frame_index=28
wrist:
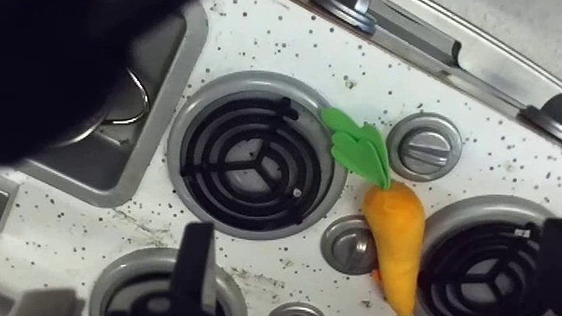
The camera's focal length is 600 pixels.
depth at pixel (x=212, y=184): 442 mm.
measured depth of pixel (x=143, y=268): 480 mm.
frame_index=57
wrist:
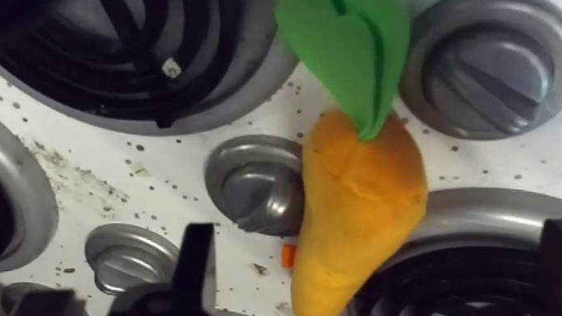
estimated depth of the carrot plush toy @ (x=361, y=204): 182 mm.
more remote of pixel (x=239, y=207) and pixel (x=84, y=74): Pixel (x=239, y=207).
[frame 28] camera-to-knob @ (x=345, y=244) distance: 461 mm.
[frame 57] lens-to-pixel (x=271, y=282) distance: 281 mm.
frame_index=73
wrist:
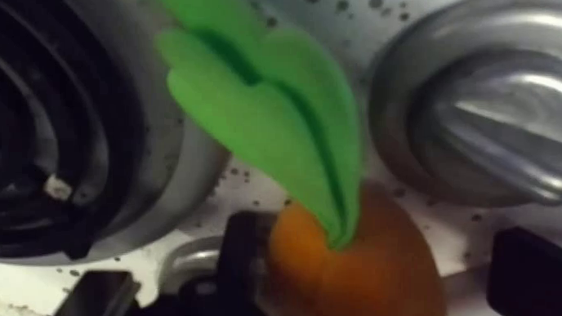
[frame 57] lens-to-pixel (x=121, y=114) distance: 215 mm.
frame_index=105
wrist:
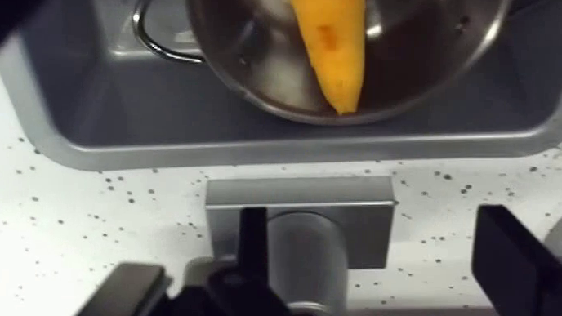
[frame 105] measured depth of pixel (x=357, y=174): 286 mm.
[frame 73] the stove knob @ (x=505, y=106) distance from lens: 114 mm.
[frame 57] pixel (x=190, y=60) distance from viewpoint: 194 mm.
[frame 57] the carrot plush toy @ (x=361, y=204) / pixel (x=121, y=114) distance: 93 mm.
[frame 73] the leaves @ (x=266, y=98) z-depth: 109 mm.
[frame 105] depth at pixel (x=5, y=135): 276 mm.
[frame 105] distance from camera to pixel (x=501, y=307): 151 mm.
